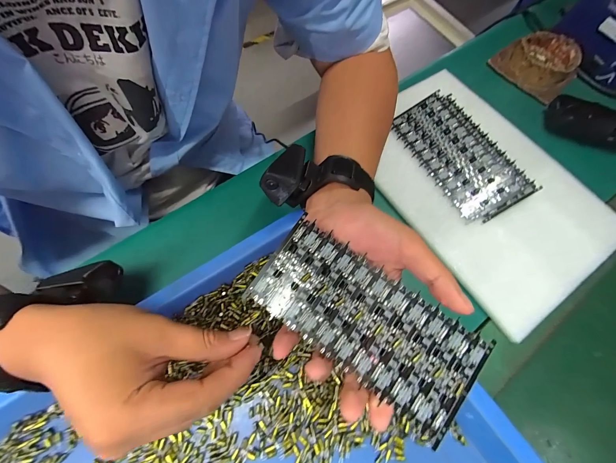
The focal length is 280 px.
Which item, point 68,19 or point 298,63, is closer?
point 68,19

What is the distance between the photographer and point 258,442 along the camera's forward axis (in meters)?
0.239

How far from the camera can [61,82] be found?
9.37 inches

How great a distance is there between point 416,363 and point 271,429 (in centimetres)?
14.2

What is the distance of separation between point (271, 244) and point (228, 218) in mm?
79

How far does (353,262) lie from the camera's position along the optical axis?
0.215 meters

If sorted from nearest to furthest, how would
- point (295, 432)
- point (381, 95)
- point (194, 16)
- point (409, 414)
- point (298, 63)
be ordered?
point (409, 414) → point (194, 16) → point (295, 432) → point (381, 95) → point (298, 63)

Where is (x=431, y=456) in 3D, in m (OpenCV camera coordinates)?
(0.108, 0.197, 0.245)

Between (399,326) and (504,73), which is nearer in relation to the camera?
(399,326)

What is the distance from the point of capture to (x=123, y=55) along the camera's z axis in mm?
217

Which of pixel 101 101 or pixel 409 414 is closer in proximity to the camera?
pixel 409 414

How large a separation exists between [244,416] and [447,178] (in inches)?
13.03

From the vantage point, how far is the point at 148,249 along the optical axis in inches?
12.54

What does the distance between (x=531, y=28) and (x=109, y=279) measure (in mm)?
686

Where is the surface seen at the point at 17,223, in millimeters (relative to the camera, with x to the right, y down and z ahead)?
(-368, -10, 354)

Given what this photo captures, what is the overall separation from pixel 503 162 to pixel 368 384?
296 millimetres

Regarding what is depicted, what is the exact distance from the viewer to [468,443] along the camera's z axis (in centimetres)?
25.1

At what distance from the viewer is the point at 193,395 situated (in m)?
0.161

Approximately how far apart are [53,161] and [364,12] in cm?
34.7

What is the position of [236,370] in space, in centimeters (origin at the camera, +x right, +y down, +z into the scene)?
(-4.6, 9.0, 18.2)

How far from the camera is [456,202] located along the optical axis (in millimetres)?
329

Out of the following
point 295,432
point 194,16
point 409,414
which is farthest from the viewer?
point 295,432

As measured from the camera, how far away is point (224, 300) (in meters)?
0.282
